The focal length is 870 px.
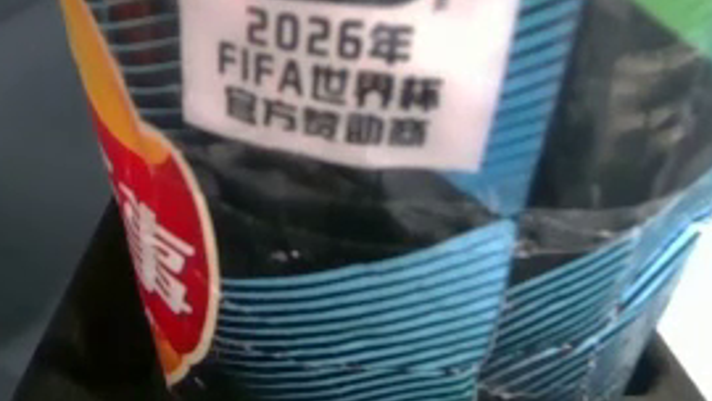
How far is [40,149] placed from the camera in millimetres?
368

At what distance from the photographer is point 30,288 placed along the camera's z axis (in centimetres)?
31.5

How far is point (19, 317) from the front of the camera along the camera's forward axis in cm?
30.6

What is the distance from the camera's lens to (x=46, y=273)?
322 millimetres

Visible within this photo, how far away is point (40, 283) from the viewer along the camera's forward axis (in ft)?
1.044
